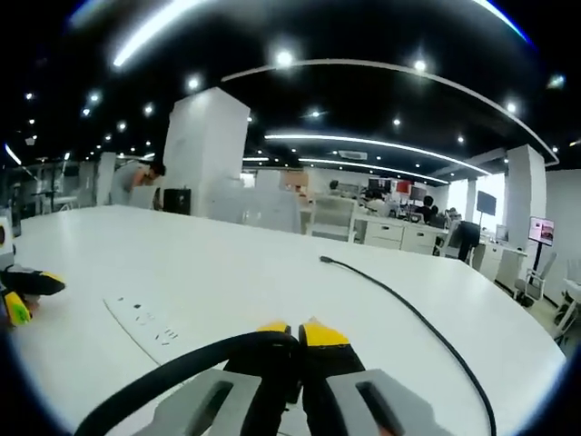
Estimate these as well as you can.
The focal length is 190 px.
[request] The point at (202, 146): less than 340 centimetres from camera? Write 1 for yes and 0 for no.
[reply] 1
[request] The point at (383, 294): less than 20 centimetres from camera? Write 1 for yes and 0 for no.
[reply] 0
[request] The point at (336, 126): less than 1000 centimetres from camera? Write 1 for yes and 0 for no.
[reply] 1
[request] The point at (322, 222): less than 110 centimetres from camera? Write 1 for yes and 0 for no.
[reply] 0
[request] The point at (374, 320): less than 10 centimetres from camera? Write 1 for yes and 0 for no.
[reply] 0
